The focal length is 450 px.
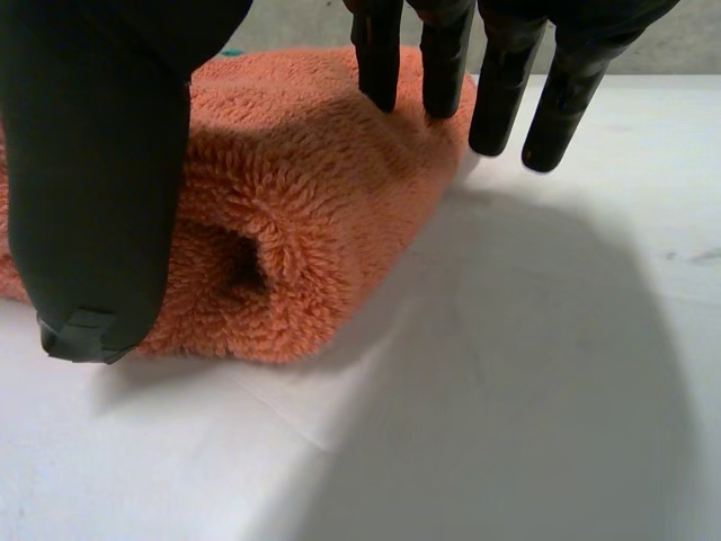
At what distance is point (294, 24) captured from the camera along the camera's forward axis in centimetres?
70.4

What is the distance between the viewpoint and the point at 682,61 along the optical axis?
505 mm

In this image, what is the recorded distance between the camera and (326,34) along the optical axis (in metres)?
0.687

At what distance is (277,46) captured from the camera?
0.734 metres
